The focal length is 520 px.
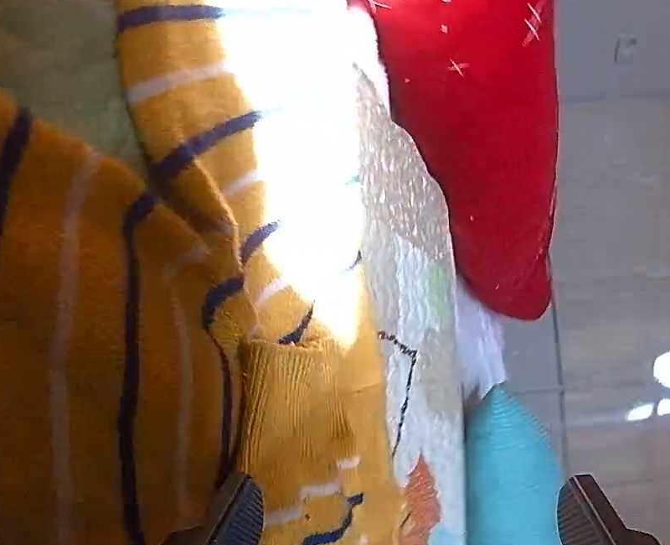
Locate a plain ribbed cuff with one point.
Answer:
[298, 412]

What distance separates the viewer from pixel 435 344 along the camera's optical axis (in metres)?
0.388

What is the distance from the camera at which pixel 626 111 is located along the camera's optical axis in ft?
6.376

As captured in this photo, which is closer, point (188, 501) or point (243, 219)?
point (188, 501)

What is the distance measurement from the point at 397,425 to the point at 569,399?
1811 millimetres

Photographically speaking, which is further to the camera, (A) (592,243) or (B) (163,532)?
(A) (592,243)

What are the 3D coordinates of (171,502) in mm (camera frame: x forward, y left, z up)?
(106, 39, -51)

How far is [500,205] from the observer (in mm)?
570

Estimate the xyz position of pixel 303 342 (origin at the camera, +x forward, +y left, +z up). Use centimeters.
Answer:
(17.3, 1.1, -2.3)

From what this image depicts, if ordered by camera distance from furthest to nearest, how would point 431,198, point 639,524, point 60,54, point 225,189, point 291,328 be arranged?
1. point 639,524
2. point 431,198
3. point 291,328
4. point 225,189
5. point 60,54

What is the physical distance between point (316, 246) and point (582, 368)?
1.935m

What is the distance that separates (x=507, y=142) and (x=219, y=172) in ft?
1.284

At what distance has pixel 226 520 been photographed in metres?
0.093

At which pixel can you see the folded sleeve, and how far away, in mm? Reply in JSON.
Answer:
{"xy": [319, 521], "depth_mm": 160}

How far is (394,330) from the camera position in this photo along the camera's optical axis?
298 mm

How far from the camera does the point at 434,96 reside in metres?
0.419

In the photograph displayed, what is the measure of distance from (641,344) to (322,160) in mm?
1987

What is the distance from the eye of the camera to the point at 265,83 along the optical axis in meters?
0.166

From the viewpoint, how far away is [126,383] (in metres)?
0.099
